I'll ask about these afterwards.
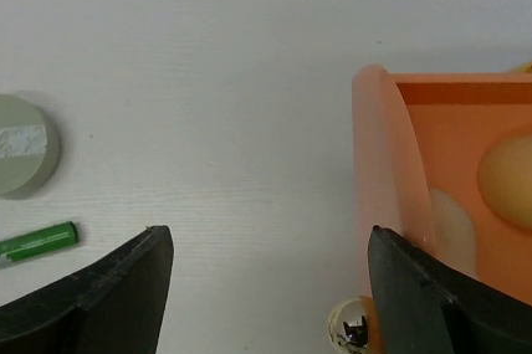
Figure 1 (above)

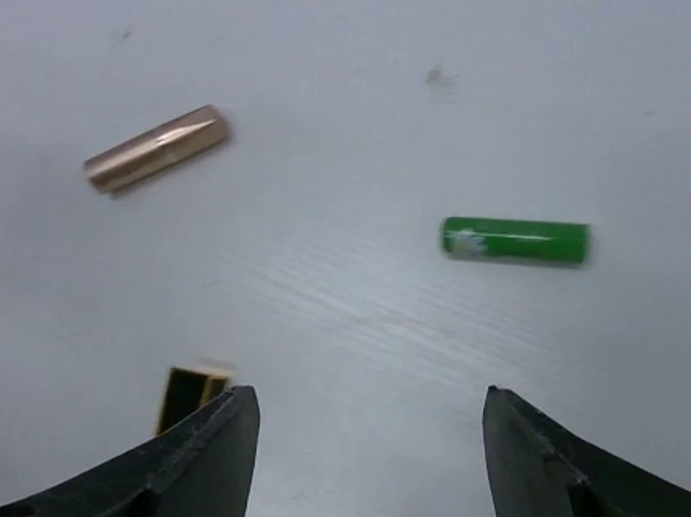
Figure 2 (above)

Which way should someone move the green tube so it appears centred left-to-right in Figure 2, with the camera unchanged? Left.
